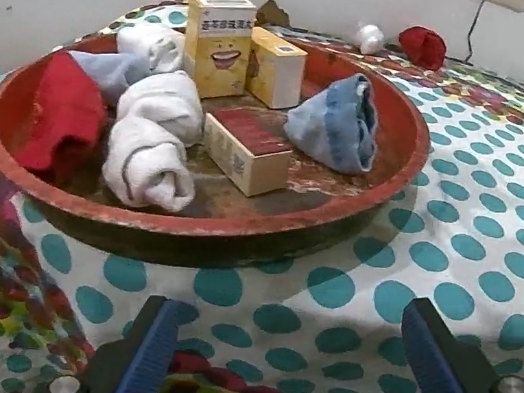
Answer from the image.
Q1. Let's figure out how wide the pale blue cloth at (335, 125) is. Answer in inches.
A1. 2.5 inches

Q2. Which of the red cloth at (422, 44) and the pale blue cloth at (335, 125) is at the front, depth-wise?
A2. the pale blue cloth

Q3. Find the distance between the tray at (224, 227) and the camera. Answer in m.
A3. 0.175 metres

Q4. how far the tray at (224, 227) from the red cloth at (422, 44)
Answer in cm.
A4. 47.0 centimetres

